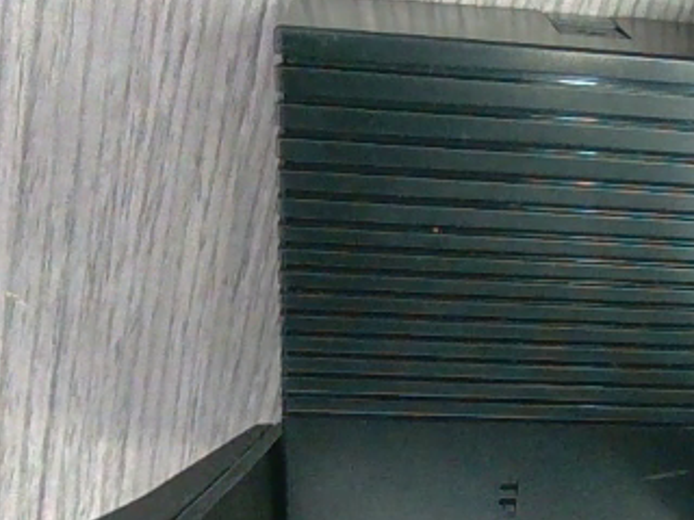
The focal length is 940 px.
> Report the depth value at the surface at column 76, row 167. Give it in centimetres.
Around 14.3 cm.
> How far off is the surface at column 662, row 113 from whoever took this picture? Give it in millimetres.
107 mm or so.
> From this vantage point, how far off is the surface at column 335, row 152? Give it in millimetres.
The depth is 112 mm.
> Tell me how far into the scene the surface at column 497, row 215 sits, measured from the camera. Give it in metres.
Somewhere near 0.113 m.
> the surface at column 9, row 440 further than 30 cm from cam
no
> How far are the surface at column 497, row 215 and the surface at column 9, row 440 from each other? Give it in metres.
0.093 m or so.
